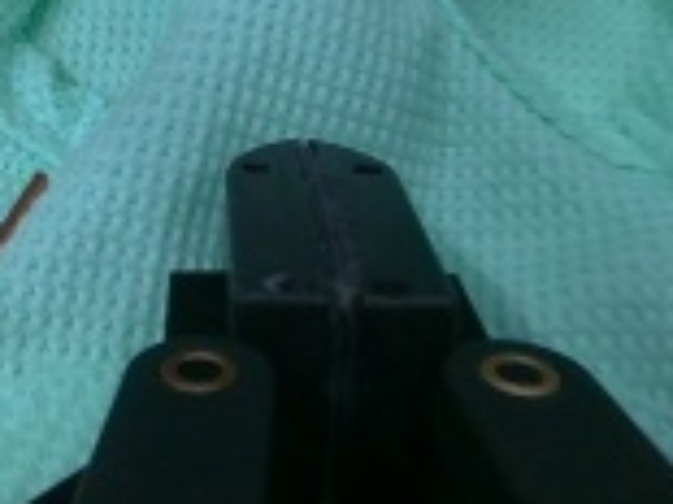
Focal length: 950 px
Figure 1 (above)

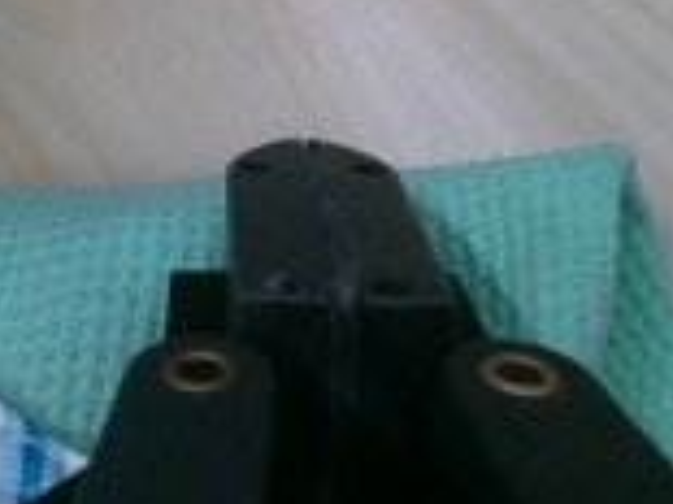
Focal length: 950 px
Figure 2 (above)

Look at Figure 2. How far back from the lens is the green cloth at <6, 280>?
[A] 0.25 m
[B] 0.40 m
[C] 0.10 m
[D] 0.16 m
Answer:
C
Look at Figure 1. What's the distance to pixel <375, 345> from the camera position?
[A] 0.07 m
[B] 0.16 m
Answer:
A
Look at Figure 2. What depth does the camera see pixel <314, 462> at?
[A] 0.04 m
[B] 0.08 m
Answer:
B
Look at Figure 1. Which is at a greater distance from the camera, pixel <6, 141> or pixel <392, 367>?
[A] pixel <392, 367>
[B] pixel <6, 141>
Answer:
B
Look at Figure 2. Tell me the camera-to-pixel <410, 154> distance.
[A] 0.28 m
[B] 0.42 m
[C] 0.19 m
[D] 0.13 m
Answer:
D
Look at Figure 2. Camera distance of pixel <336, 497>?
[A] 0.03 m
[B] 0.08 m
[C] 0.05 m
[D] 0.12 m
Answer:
B
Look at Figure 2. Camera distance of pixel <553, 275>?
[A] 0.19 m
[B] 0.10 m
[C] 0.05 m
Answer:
B
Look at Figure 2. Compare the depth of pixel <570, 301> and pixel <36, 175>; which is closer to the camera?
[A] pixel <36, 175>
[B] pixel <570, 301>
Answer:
B
